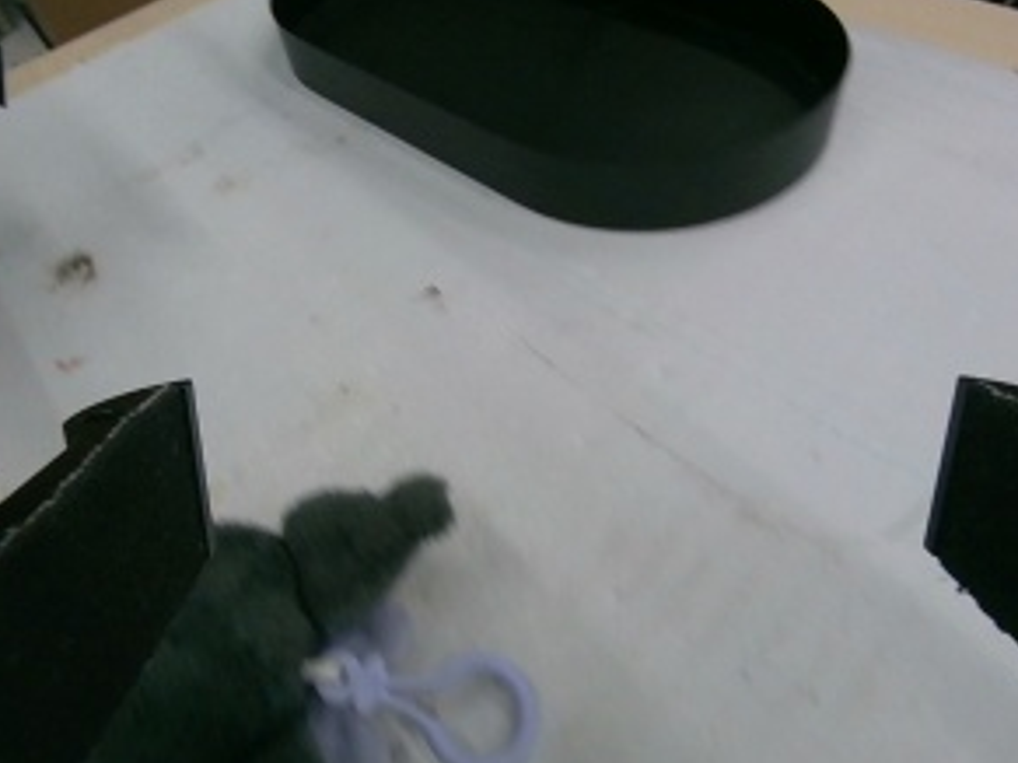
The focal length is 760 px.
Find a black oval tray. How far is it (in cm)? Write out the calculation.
Position in the image: (617, 85)
Edge pixels: (320, 92), (834, 92)
Apparent size = 834 - 320 = 514 px
True size ≈ 22.5 cm
Distance = focal length × true size / apparent size = 760 × 22.5 / 514 = 33.3 cm
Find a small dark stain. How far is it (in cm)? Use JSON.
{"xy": [75, 274], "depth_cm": 31.1}
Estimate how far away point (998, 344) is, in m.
0.228
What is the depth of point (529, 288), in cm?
26.9
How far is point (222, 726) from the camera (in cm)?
15.0
